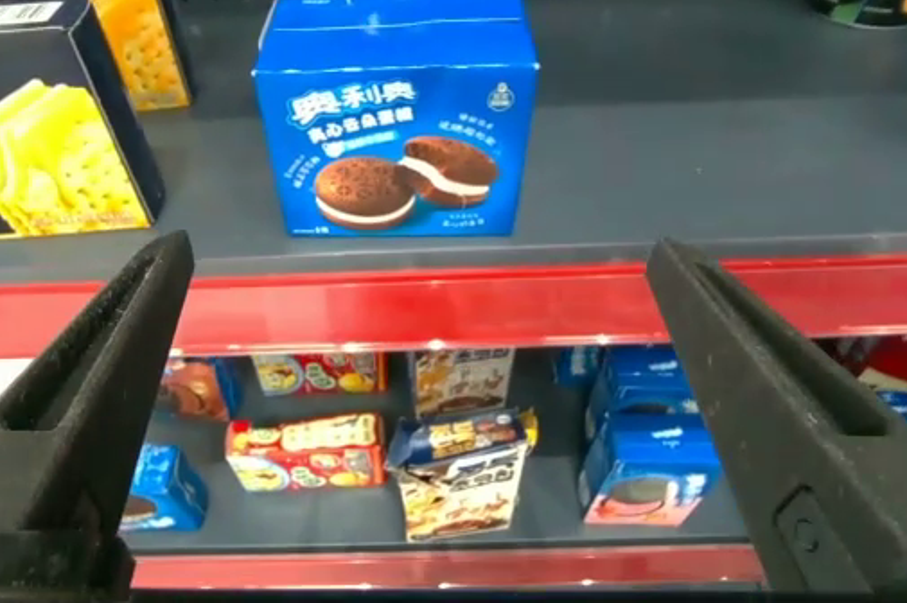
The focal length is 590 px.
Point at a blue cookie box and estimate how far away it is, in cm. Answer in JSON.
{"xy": [396, 65], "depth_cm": 23.4}
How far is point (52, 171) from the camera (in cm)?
28.4
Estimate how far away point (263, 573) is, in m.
0.619
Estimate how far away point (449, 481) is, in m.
0.520
